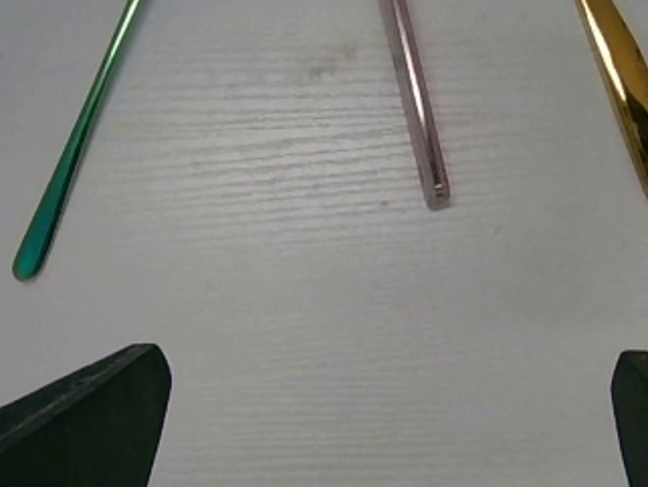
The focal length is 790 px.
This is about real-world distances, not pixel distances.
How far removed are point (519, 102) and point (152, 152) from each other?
5.74 inches

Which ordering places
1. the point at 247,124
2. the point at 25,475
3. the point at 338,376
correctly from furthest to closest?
the point at 247,124 > the point at 338,376 > the point at 25,475

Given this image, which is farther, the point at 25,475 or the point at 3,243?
the point at 3,243

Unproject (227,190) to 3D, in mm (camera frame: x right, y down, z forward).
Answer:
(-37, -20, 316)

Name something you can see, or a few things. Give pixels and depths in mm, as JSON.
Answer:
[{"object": "pink fork", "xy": [396, 11], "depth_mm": 314}, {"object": "gold knife", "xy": [598, 1], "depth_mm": 305}, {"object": "teal fork", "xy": [79, 144], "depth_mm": 326}]

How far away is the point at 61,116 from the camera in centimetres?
32.9

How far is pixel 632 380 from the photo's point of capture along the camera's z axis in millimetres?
133

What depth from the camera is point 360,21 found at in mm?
320

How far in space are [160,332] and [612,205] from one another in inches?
7.11

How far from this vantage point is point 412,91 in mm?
308

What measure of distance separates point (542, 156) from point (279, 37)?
115 millimetres

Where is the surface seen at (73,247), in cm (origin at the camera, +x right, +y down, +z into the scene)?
(-9.6, 0.2, 32.0)

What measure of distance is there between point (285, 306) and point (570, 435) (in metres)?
0.118

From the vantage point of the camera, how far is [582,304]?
290 millimetres

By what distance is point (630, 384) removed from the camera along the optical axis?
0.443 ft

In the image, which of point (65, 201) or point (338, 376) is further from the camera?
point (65, 201)

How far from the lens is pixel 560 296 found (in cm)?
29.2

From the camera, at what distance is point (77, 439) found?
0.383ft
